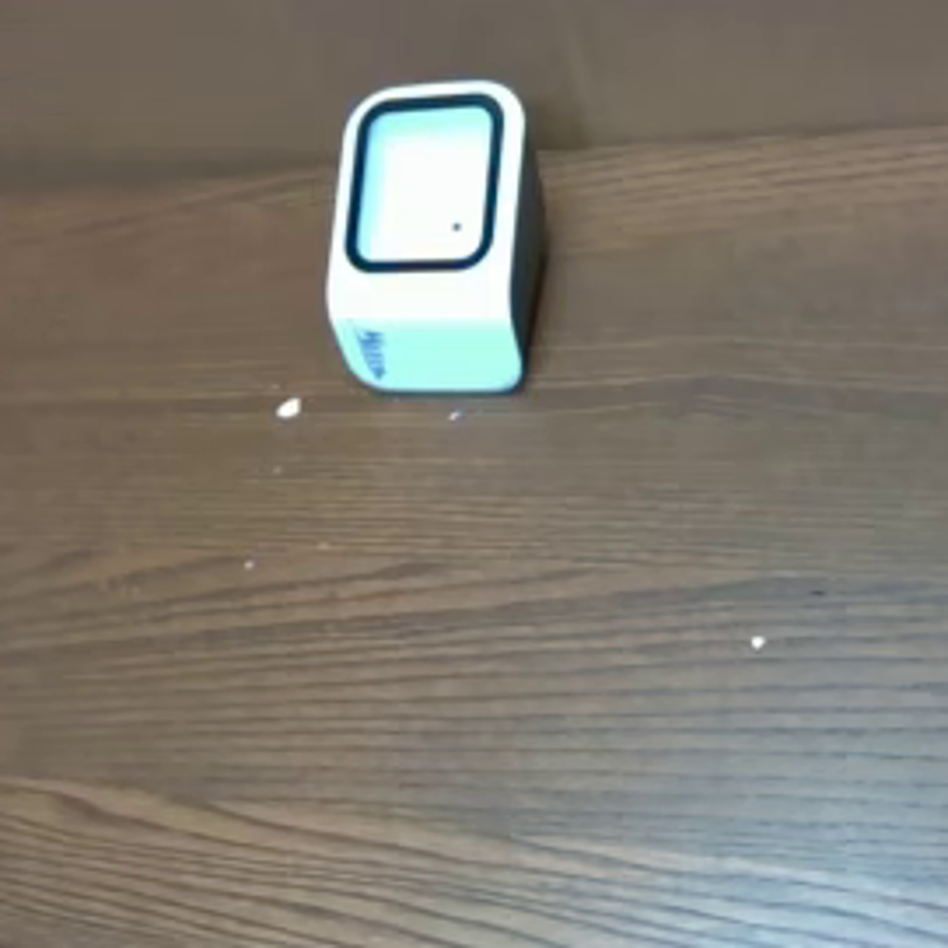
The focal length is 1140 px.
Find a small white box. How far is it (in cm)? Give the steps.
Pixel: (435, 222)
Endpoints: (435, 85), (435, 390)
Apparent size = 390 - 85 = 305 px
Real size ~ 13.8 cm
Distance = focal length * real size / apparent size = 1140 * 13.8 / 305 = 51.6 cm
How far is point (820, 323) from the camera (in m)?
0.525
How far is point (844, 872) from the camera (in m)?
0.417
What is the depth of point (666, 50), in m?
0.557
